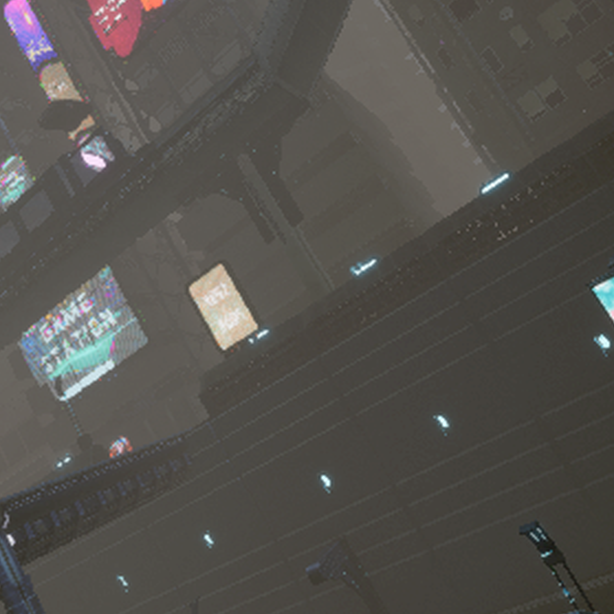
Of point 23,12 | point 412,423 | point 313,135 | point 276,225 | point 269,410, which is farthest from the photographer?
point 23,12

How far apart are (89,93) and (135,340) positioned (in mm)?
17009

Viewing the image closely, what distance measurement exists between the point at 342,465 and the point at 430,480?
3587mm

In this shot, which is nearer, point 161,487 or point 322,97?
point 161,487

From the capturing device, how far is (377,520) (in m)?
29.3

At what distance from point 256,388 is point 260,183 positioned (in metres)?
9.70

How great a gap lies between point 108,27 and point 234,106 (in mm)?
16664

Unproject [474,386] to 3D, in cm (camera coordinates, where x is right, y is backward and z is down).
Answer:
(611, -2818, 312)

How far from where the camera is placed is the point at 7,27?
168 ft

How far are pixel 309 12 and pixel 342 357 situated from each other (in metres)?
14.9

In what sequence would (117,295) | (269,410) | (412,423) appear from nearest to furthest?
(412,423) → (269,410) → (117,295)

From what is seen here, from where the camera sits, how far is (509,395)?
91.2ft

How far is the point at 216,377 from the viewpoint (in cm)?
3216

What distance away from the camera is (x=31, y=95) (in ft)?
170

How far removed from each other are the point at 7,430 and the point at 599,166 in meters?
46.8

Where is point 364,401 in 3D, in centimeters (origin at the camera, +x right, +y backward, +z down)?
(214, -2933, 394)

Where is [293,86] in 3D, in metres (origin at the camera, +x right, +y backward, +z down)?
(-0.86, -33.54, -9.99)

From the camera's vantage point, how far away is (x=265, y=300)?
42.2 metres

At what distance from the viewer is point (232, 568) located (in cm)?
3144

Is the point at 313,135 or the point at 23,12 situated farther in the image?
the point at 23,12

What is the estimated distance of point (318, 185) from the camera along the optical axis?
41.0m

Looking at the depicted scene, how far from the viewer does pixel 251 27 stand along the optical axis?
4349cm

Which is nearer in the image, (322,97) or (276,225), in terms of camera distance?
(276,225)
